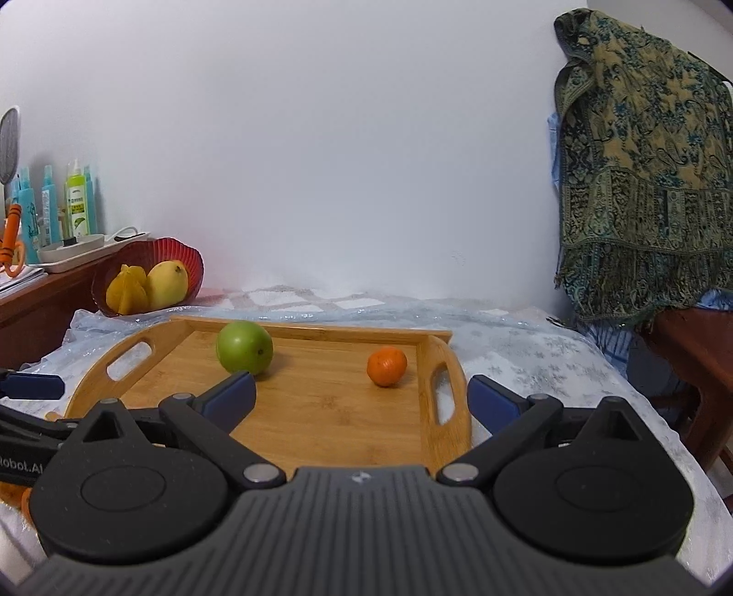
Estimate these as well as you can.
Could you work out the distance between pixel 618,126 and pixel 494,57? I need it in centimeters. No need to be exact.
29 cm.
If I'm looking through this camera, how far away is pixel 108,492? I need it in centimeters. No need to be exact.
4 cm.
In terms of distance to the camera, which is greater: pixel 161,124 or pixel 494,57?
Pixel 161,124.
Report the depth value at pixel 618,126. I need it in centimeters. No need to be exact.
45 cm.
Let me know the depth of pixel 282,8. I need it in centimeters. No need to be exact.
54 cm.
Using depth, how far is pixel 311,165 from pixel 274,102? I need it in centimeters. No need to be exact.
16 cm.
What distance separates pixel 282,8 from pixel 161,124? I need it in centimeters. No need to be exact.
39 cm.
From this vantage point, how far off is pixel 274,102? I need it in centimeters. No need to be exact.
61 cm.
